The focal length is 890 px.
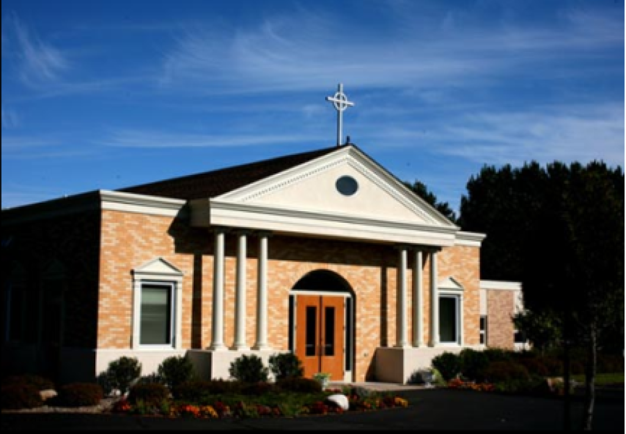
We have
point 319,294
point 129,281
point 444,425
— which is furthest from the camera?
point 319,294

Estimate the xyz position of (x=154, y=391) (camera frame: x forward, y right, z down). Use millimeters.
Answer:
(19250, -3433, 3771)

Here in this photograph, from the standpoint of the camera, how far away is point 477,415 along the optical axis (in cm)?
1956

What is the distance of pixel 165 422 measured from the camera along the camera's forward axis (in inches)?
677

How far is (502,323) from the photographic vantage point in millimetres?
36375

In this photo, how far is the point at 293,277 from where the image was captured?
26.1m

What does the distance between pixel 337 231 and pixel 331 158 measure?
83.7 inches

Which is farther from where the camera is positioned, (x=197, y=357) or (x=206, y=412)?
(x=197, y=357)

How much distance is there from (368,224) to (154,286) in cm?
677

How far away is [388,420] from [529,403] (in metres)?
5.45

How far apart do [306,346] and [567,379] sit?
41.2 ft

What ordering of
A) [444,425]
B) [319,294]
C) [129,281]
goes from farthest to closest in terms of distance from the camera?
[319,294] > [129,281] > [444,425]

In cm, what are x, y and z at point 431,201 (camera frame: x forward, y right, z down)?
(6056, 805, -108)

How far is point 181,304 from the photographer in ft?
77.8

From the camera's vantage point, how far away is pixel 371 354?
2816 cm

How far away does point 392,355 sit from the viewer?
2780 centimetres

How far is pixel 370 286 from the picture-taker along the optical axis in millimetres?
28250

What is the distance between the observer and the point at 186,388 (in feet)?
66.8

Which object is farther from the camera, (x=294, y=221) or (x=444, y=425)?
(x=294, y=221)

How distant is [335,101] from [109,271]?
9294 millimetres

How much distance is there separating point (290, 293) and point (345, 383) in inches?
135

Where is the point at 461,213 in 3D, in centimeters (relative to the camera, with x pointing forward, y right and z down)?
(6481, 1085, -22)
